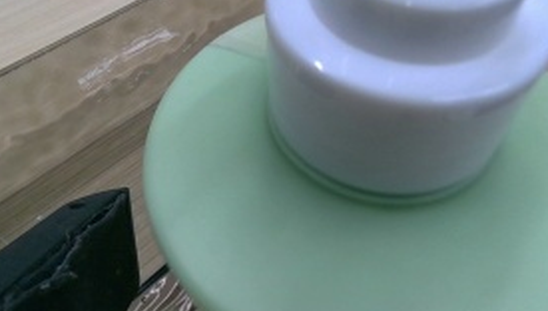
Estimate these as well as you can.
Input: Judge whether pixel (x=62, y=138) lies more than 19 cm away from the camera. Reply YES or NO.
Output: YES
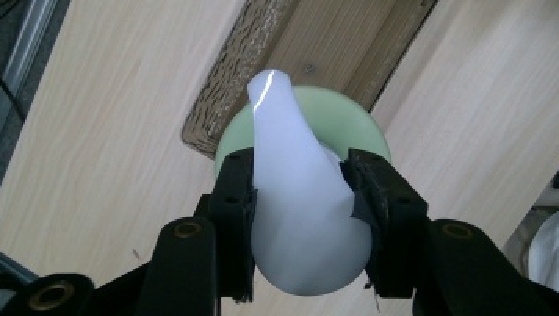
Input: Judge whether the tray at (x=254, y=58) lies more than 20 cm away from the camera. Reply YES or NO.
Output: YES
